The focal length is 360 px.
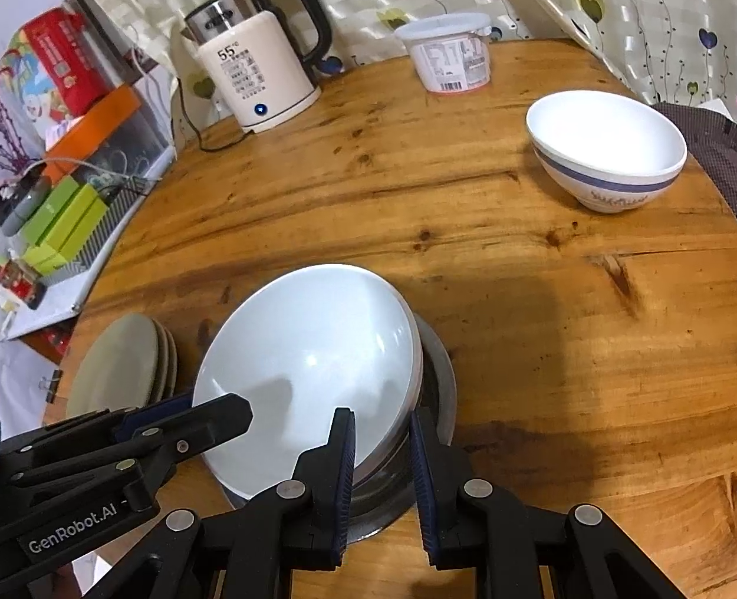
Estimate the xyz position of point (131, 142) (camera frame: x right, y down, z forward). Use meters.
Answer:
(-0.548, -0.373, 0.654)

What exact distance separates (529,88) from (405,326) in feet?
1.240

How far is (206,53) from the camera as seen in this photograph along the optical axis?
1.337 ft

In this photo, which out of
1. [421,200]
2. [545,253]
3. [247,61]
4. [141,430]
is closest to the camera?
[141,430]

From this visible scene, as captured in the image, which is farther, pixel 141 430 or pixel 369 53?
pixel 369 53

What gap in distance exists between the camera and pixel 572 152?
0.707 feet

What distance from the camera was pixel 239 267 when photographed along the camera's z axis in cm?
31.7

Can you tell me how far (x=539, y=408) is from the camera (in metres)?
0.163

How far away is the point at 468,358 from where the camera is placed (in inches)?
7.60

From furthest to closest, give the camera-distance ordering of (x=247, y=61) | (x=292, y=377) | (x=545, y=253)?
1. (x=247, y=61)
2. (x=545, y=253)
3. (x=292, y=377)

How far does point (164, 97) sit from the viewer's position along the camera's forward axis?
66.3 cm

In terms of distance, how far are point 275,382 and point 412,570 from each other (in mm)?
120

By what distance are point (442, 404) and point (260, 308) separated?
0.103 meters

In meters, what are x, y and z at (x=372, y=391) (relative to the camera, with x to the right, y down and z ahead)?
(0.002, 0.044, 0.170)

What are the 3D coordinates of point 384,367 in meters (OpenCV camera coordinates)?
(0.007, 0.032, 0.169)

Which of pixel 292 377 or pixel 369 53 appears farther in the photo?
pixel 369 53

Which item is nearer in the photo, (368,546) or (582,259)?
(368,546)

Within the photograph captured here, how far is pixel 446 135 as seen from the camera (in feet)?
1.084

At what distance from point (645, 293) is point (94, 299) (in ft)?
2.065

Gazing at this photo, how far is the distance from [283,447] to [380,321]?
0.080m

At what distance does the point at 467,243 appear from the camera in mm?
240

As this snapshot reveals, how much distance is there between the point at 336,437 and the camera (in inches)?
4.00

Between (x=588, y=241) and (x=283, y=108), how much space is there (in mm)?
469
